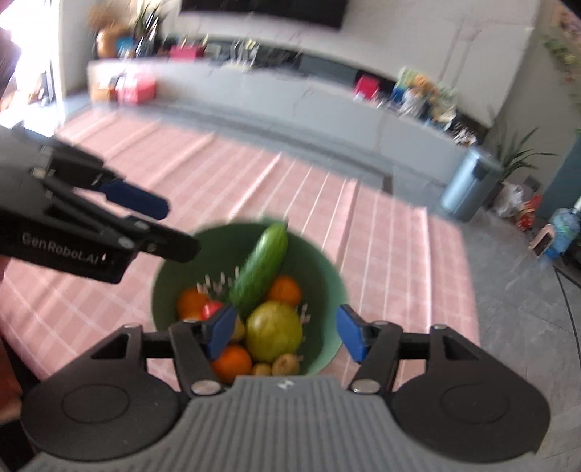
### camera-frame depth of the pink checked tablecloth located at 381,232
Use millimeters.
Approximately 479 millimeters

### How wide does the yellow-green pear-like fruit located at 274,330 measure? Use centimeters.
Approximately 6.4 centimeters

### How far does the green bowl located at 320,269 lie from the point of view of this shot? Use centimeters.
Approximately 31.1 centimeters

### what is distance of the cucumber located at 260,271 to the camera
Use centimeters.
Approximately 28.8 centimeters

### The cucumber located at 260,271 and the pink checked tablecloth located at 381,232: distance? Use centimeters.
Approximately 28.3 centimeters

